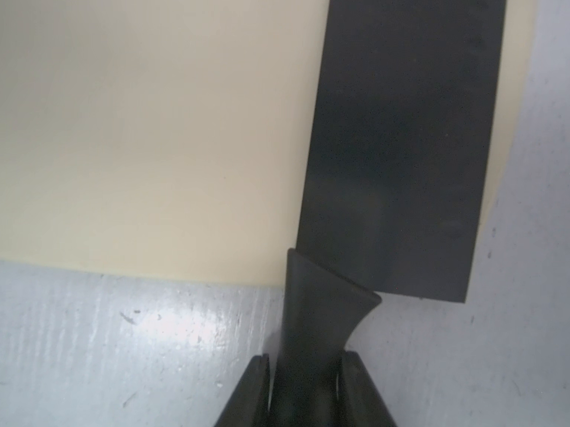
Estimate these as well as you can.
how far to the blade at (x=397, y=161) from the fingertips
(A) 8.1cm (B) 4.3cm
(A)
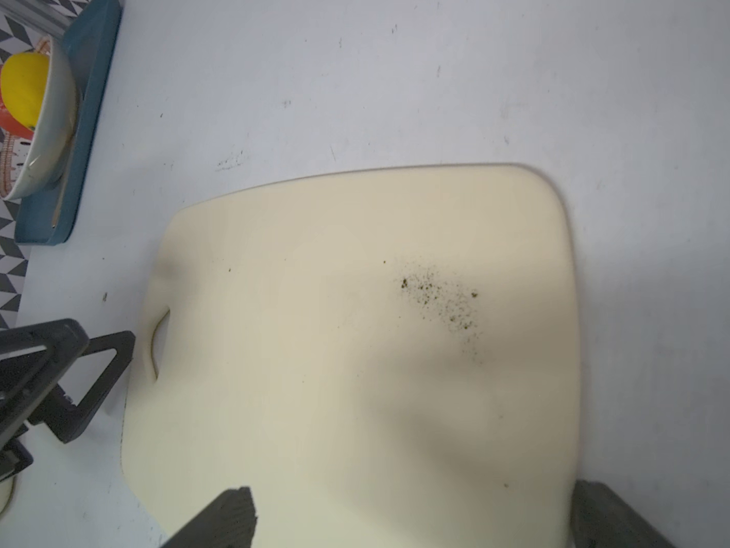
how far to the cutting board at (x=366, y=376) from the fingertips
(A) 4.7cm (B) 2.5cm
(A)
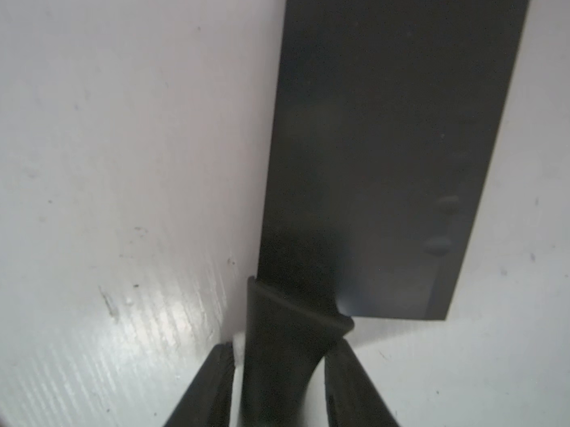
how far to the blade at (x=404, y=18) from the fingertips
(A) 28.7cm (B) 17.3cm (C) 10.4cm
(C)
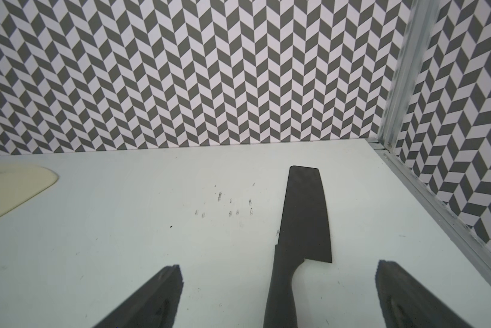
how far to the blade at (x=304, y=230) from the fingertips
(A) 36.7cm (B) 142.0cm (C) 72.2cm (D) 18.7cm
(D)
